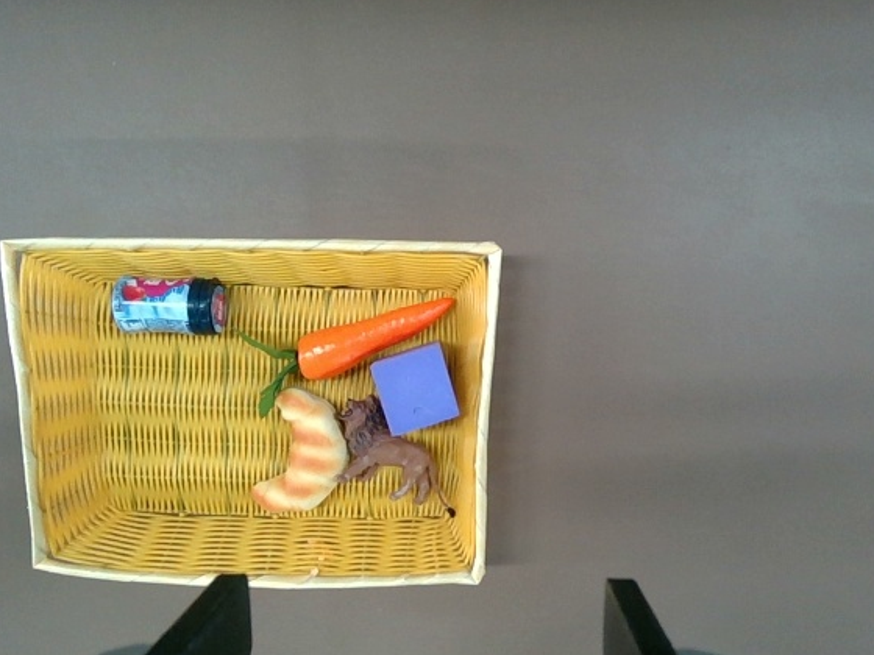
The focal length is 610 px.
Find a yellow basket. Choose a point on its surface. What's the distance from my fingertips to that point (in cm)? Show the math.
Where the fingertips would meet: pixel (433, 591), depth: about 16.4 cm
Yellow basket: pixel (149, 446), depth: about 55.6 cm
Forward = object depth - fingertip depth = 55.6 - 16.4 = 39.2 cm
Right of the fingertips: about -29.0 cm
Down from the fingertips: about 1.0 cm
Distance = sqrt(forward^2 + right^2 + down^2) = sqrt(39.2^2 + (-29.0)^2 + 1.0^2) = 48.8 cm
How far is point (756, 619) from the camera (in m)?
0.60
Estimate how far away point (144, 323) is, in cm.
49.3
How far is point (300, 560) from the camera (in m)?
0.53
